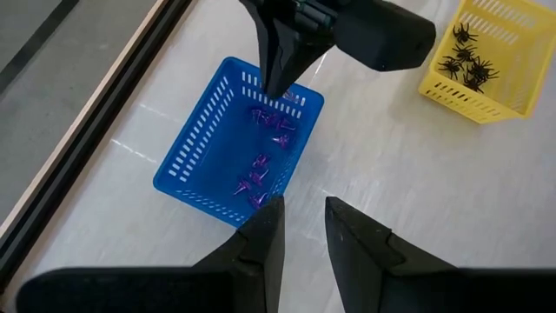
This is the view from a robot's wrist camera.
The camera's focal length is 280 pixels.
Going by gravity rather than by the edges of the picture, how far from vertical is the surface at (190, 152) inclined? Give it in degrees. 9
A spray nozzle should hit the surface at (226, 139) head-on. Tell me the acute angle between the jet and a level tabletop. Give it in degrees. 85
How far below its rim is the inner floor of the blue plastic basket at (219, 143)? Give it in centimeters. 5.5
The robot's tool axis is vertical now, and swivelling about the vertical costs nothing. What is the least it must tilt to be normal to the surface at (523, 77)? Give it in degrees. 84
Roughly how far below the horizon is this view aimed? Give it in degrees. 75
